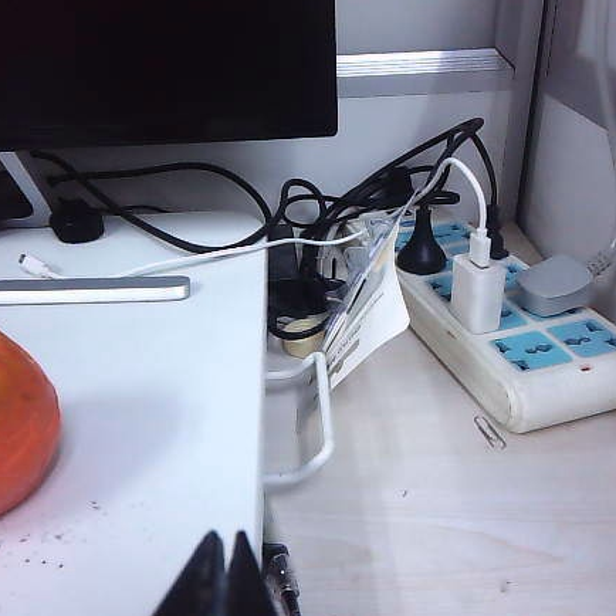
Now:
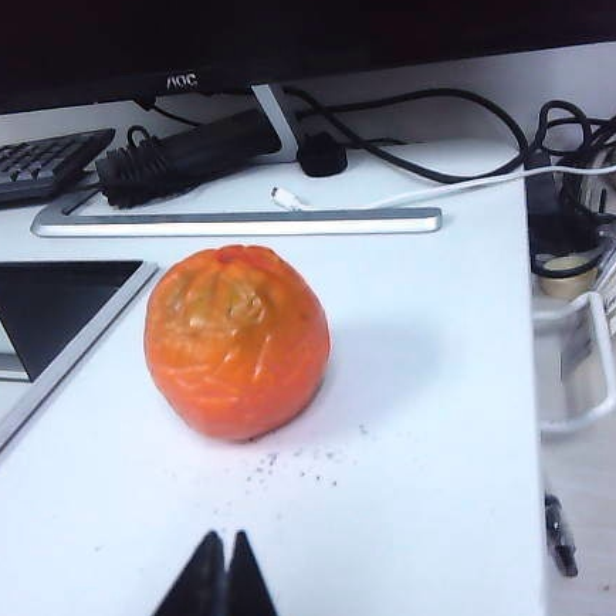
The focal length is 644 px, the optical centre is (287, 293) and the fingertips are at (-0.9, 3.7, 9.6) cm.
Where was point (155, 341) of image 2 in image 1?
out of view
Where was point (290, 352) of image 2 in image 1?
[10, 435]
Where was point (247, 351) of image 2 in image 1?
out of view
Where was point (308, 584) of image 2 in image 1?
out of view
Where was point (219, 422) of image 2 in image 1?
out of view
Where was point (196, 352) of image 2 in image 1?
out of view
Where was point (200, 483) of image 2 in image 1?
out of view
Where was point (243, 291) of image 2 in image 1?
out of view
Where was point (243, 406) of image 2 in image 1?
out of view
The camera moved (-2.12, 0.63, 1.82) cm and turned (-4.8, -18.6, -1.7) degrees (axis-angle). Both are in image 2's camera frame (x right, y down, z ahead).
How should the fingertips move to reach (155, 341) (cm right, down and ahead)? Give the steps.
Match in image 1: out of view, so can't triangulate
Estimated depth ≈ 24.1 cm
Right of the camera = (x - centre x) · depth / focal length = (155 - 287) · 24.1 / 644 = -4.9 cm
Down from the camera = (y - centre y) · depth / focal length = (341 - 293) · 24.1 / 644 = 1.8 cm
Offset = (right, down, depth) - fingertips = (-4.9, 1.8, 24.1) - (-0.9, 3.7, 9.6) = (-4.0, -1.9, 14.5) cm
Would the fingertips close on that exact spot? no
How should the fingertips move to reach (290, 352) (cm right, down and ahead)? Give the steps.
Match in image 1: (10, 435)
Lens distortion: small
With the camera's turn undone = (10, 435) rotated by (4.8, 18.6, 1.7) degrees = (234, 366)
Disparity in x = 234 - 290 = -56 px
Pixels from centre = 234 - 287 = -53 px
Depth = (focal length · move right - pixels from centre · move ahead) / disparity = (644 · (-2.12) - (-53) · 1.82) / (-56) = (-1365.28 - (-96.46)) / (-56) = -1268.82 / (-56) = 22.7 cm
Right of the camera = (x - centre x) · depth / focal length = (290 - 287) · 22.7 / 644 = 0.1 cm
Down from the camera = (y - centre y) · depth / focal length = (352 - 293) · 22.7 / 644 = 2.1 cm
Offset = (right, down, depth) - fingertips = (0.1, 2.1, 22.7) - (-0.9, 3.7, 9.6) = (1.0, -1.6, 13.1) cm
Would the fingertips close on that exact spot? no
